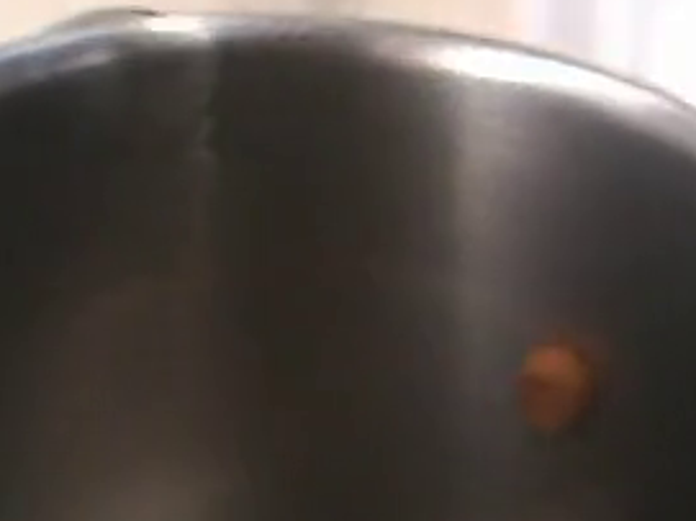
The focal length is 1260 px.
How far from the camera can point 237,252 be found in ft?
0.352

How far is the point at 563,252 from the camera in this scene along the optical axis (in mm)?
101

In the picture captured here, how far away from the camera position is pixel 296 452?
0.373 feet

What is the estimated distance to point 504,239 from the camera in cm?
10.3

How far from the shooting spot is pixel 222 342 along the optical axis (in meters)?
0.110

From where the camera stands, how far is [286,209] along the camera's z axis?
0.106m

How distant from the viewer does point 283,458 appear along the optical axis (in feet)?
0.368

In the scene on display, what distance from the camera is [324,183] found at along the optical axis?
4.12 inches

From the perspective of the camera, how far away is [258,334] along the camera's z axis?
11.0 cm
